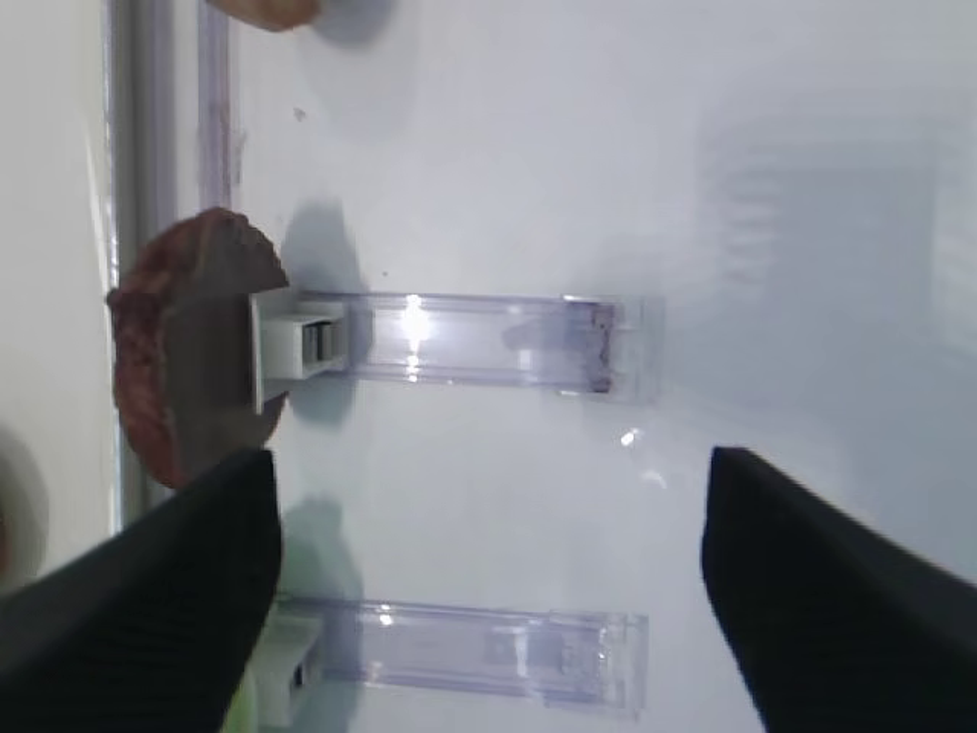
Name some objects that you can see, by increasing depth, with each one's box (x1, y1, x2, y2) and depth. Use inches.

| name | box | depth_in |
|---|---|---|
| brown rounded object | [107, 209, 289, 489] | 8.3 |
| white plastic bracket | [249, 287, 348, 414] | 9.9 |
| white plastic bracket | [250, 612, 322, 728] | 10.8 |
| clear plastic rail | [301, 292, 650, 400] | 10.9 |
| clear plastic rail | [278, 596, 649, 718] | 11.6 |

